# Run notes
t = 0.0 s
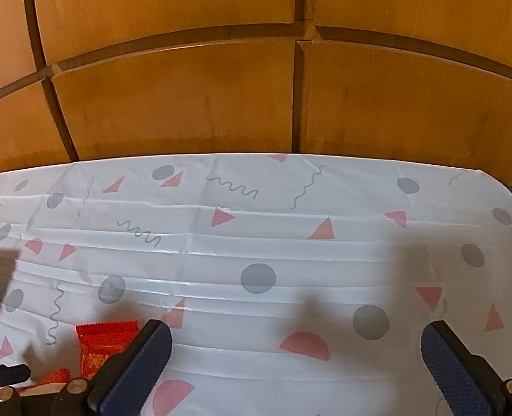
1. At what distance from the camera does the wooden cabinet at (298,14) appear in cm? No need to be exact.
29 cm
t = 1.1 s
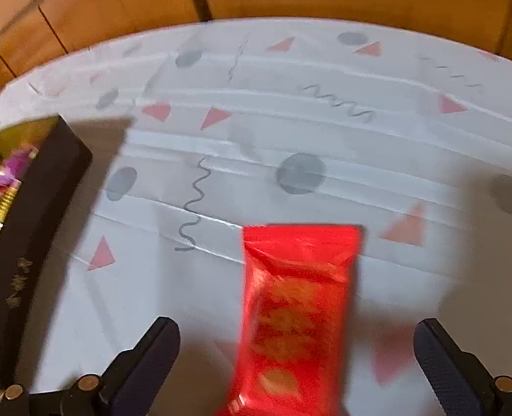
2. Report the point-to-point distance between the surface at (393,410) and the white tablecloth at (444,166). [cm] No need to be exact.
15 cm
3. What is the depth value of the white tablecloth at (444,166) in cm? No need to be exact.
16 cm
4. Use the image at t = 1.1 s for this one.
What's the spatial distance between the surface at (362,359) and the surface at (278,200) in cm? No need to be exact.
10 cm
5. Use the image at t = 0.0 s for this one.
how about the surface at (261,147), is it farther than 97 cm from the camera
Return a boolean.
False
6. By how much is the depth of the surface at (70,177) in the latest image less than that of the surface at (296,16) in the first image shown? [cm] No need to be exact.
7 cm
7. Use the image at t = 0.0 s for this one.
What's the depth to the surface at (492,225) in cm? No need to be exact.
28 cm
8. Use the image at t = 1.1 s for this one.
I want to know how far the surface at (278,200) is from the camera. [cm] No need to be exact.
18 cm
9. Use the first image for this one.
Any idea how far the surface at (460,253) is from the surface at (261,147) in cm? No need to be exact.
29 cm
